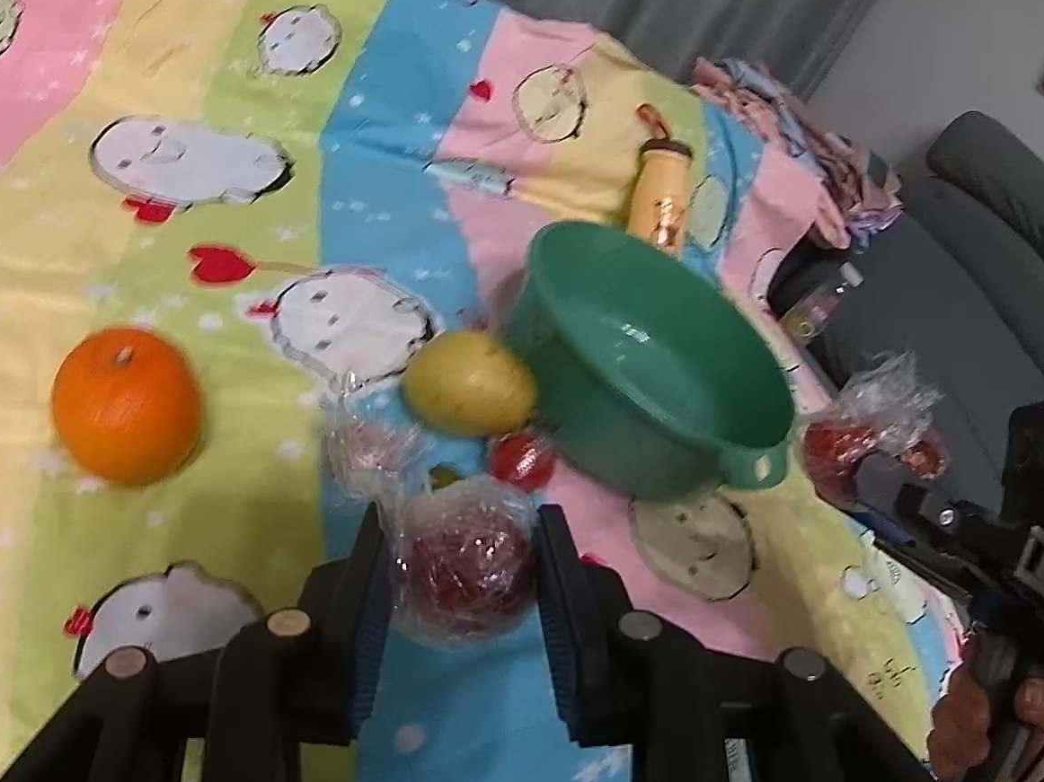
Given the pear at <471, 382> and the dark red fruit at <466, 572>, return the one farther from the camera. The pear.
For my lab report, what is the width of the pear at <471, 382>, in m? 0.066 meters.
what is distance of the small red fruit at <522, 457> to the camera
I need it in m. 0.264 meters.
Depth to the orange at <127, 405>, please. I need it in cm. 16.9 centimeters.
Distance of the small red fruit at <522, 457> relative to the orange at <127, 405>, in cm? 17.8 centimeters.
